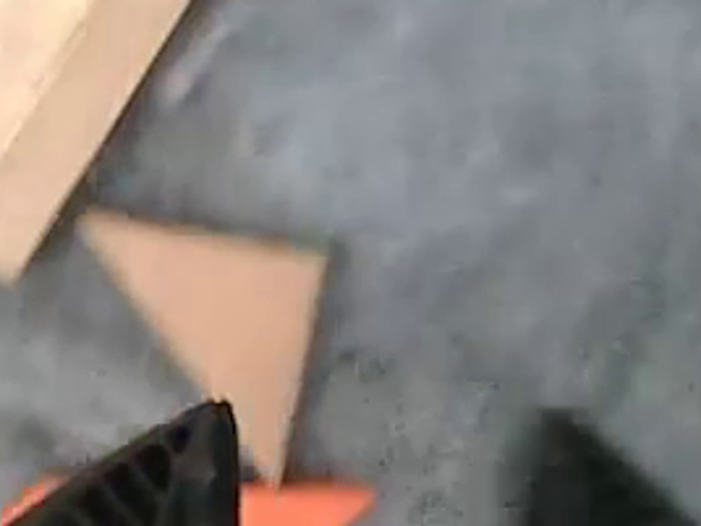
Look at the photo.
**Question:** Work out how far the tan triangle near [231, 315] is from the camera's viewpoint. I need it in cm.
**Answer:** 16.9 centimeters

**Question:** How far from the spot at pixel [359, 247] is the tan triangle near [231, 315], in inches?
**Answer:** 0.9 inches

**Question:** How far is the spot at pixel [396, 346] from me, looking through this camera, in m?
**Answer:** 0.181 meters

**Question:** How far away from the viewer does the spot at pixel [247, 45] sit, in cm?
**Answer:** 17.1 centimeters

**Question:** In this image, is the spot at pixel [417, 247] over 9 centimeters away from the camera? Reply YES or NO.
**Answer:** YES

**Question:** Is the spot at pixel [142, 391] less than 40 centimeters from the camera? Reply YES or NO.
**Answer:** YES

